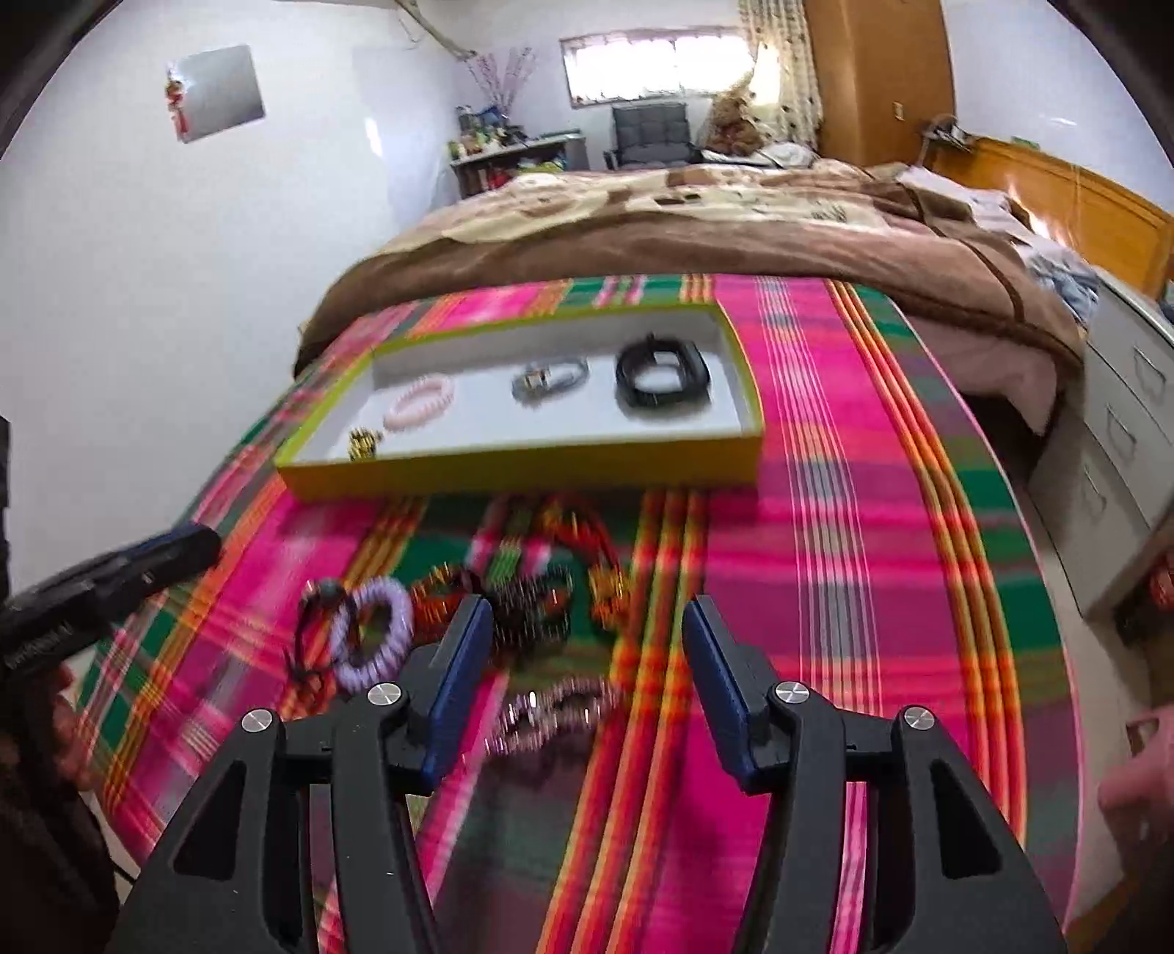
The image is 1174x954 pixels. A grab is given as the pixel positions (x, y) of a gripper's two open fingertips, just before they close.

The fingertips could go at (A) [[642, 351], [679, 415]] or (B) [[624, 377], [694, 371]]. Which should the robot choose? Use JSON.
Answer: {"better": "A", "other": "too_narrow"}

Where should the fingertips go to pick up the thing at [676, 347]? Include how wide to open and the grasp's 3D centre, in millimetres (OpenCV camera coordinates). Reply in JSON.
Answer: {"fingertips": [[604, 379], [714, 371]], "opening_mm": 70, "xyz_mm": [48, -74, 275]}

